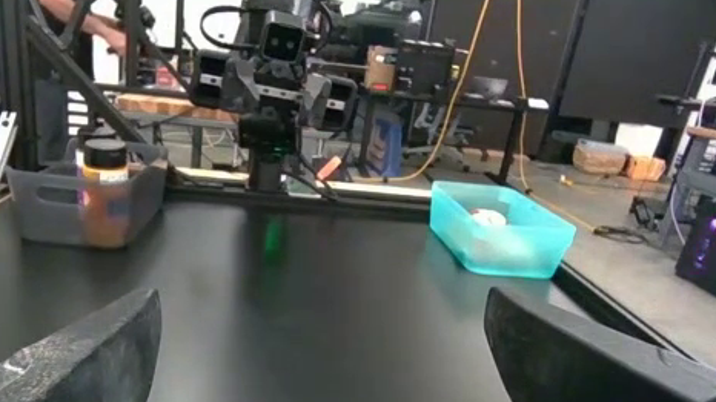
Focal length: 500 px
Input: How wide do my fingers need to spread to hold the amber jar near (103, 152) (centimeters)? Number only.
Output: 4.5
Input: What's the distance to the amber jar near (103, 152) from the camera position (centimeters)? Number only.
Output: 51.9
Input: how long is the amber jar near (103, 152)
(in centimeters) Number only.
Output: 11.8
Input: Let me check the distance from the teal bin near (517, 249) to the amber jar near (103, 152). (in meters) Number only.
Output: 0.472
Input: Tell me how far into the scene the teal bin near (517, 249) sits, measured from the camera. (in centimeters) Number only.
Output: 58.0
